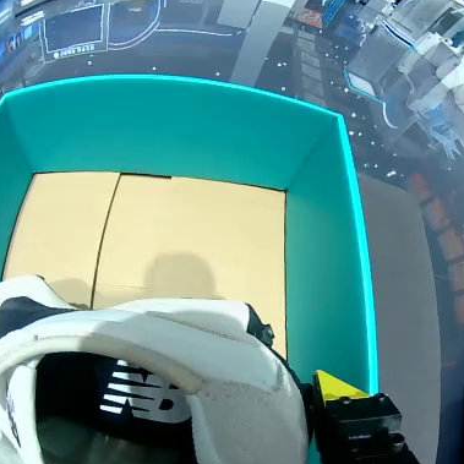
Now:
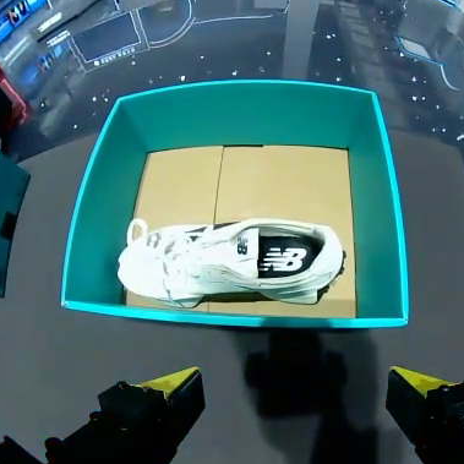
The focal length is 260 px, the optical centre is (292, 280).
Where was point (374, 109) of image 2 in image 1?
[338, 136]
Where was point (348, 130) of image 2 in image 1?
[293, 164]
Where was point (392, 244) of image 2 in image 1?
[353, 361]
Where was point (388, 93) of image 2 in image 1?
hidden
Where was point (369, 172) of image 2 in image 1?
[318, 231]
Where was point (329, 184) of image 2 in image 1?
[257, 238]
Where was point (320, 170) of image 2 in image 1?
[245, 217]
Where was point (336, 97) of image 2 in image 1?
[285, 114]
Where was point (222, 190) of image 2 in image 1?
[110, 237]
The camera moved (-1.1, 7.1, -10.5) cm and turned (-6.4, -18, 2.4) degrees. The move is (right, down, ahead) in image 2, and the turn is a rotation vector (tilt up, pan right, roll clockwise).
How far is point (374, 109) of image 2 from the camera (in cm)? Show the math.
Same point in image 1: (338, 136)
Lens distortion: too large to triangulate
Depth ≈ 27.3 cm
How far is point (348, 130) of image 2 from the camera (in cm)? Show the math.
Same point in image 1: (293, 164)
Lens distortion: too large to triangulate
Depth ≈ 35.2 cm
